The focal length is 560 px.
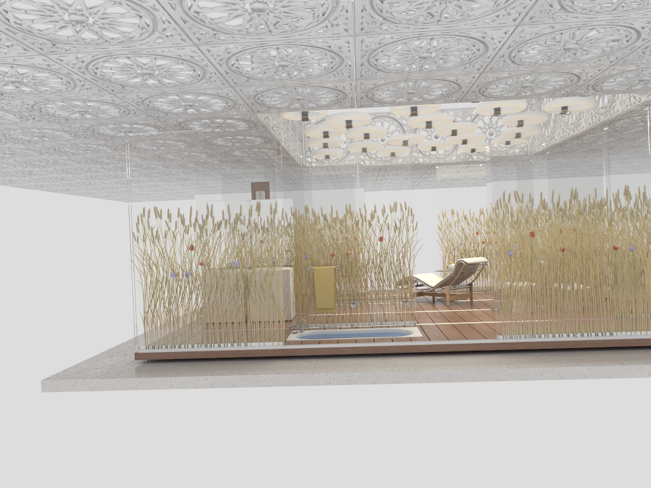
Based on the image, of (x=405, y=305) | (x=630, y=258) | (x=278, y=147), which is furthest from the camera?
(x=278, y=147)

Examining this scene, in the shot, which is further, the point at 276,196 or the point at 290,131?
the point at 290,131

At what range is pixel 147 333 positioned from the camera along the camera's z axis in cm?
678

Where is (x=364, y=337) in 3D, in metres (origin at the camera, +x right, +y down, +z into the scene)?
(0.48, 1.16, 6.98)

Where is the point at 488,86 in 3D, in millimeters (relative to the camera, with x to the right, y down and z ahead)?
(1719, -1659, 5944)

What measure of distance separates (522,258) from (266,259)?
2.98m

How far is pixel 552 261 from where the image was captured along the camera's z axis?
648 centimetres

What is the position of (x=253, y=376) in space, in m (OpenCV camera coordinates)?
(-0.77, 1.42, 6.03)

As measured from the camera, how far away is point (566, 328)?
21.3 ft

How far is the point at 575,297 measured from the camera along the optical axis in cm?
647

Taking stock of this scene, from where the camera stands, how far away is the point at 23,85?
520 centimetres

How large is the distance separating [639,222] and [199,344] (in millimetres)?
5299

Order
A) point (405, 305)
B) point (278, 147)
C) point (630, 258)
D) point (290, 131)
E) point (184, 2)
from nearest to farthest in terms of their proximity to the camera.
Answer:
point (184, 2) < point (630, 258) < point (405, 305) < point (278, 147) < point (290, 131)

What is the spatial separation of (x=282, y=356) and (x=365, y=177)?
271 centimetres

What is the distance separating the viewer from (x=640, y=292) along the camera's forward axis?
643cm

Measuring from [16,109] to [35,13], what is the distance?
290 cm

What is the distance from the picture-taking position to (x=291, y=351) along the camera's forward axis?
6699mm

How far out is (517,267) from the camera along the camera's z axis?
21.3ft

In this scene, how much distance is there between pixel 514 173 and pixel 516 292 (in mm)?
1378

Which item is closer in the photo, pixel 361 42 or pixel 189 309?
pixel 361 42

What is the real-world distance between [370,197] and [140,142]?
3097 mm

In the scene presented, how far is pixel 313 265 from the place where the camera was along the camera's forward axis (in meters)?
7.90
